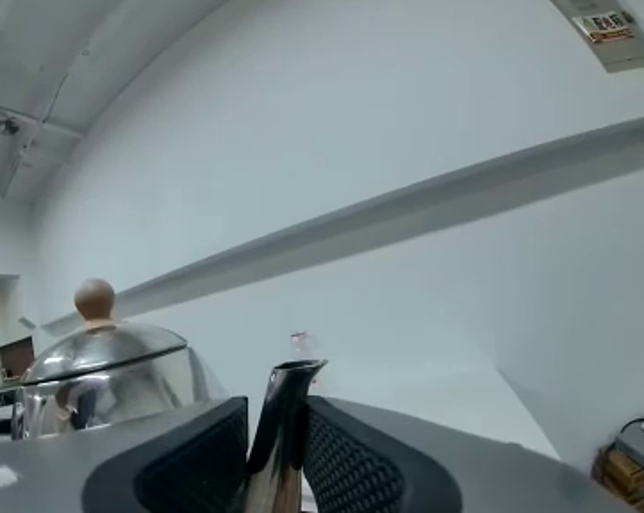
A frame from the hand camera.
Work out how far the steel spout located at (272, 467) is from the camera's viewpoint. 8.9 cm
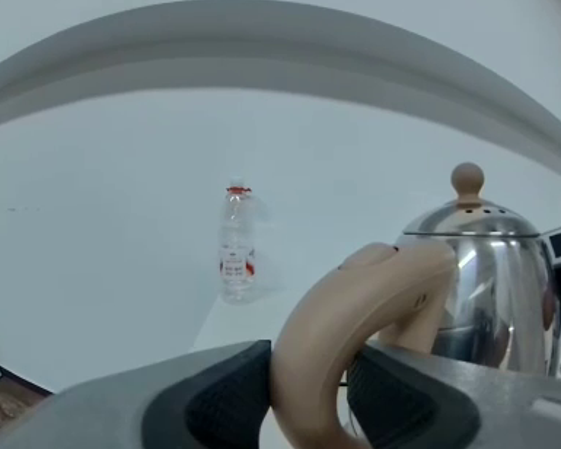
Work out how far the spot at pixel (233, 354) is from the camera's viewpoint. 8.8 cm
